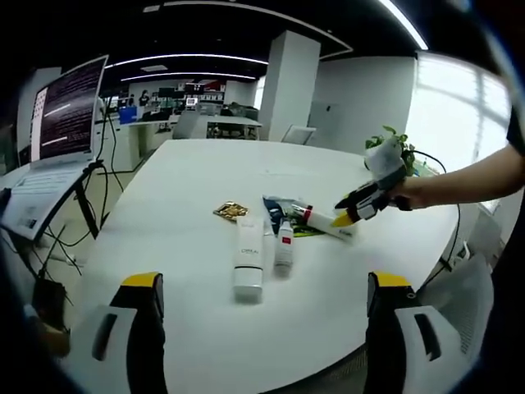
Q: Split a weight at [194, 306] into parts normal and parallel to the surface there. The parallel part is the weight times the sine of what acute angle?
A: 0°
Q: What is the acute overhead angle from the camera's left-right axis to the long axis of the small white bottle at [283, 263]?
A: 83°
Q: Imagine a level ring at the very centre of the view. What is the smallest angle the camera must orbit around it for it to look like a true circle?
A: 61°
